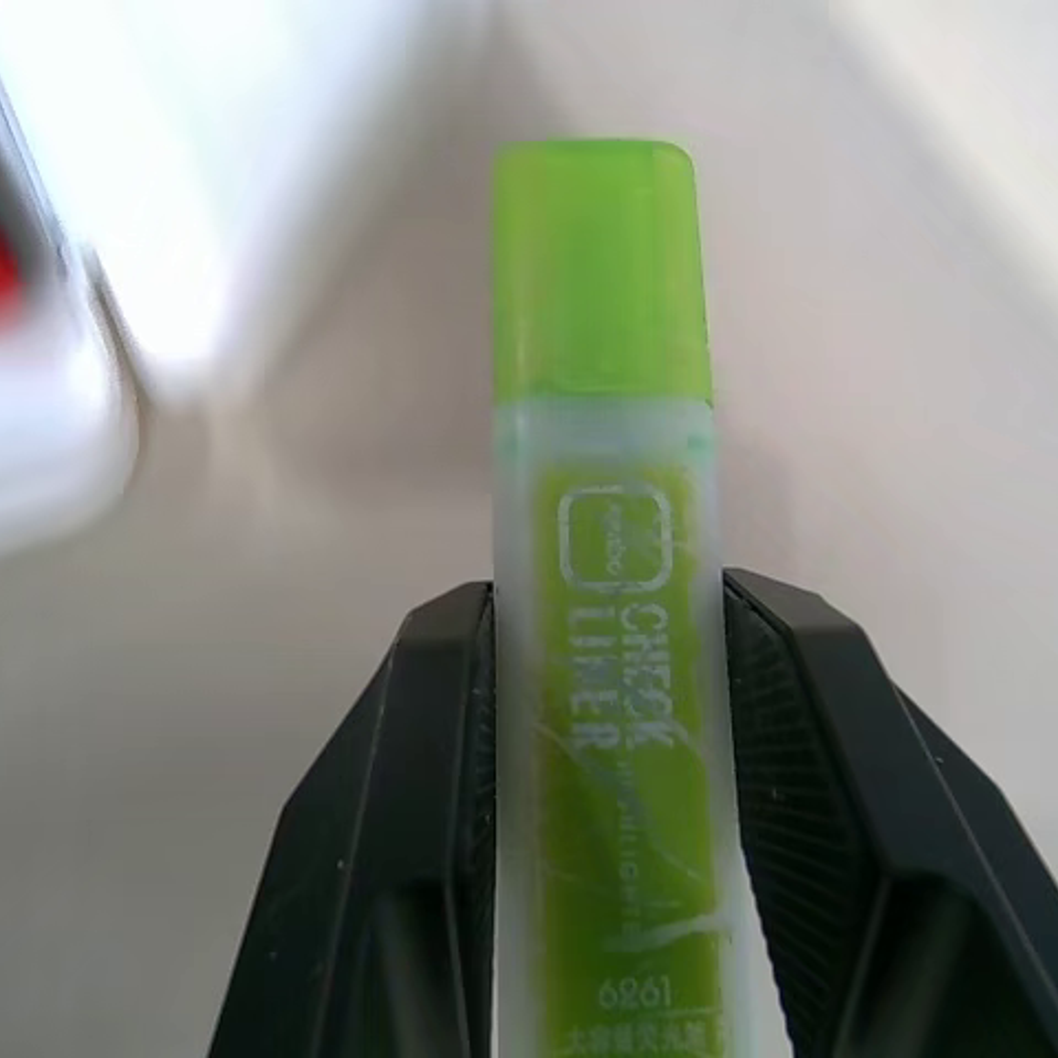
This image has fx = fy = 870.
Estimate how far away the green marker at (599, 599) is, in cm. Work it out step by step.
Physical size ≈ 2.3 cm
Opposite edges: (497, 600), (722, 599)
Apparent size = √((722 - 497)² + (600 - 599)²) = 225 px
Distance from the camera = focal length × physical size / apparent size = 870 × 2.3 / 225 = 8.9 cm
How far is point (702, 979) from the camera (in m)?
0.080
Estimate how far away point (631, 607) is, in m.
0.085
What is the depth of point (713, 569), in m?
0.089
